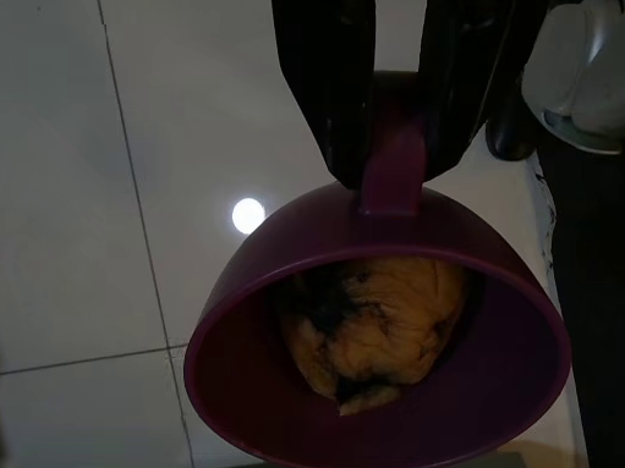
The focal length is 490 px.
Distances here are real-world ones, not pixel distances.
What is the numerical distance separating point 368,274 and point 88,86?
2.221ft

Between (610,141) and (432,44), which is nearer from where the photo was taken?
(432,44)

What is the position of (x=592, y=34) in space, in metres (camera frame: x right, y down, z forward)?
(0.198, -0.142, 0.336)

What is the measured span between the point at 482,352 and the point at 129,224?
61.9 cm

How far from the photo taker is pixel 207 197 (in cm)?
66.9

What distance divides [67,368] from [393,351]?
0.707 meters

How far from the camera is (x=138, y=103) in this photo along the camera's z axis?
26.63 inches

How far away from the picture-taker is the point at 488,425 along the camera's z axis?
0.471ft

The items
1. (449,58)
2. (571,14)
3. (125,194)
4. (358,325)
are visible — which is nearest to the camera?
(449,58)

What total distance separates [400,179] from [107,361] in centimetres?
71.4

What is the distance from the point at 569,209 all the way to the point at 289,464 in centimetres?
57.0

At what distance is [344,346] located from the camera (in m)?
0.138

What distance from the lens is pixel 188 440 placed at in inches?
27.12

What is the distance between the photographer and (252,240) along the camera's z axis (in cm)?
12.7

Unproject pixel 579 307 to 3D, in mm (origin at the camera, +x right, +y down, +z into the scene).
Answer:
(338, 93, 596)

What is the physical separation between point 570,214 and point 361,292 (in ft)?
1.853

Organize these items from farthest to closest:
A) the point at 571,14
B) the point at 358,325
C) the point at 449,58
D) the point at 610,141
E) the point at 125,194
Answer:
the point at 125,194
the point at 610,141
the point at 571,14
the point at 358,325
the point at 449,58

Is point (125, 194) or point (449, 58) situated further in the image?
point (125, 194)

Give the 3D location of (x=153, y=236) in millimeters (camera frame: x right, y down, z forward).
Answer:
(-219, 3, 684)

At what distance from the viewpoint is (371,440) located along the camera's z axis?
156 millimetres

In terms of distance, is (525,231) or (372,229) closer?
(372,229)

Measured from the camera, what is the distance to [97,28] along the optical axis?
68.0 centimetres

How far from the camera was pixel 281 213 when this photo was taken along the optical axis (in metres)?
0.131
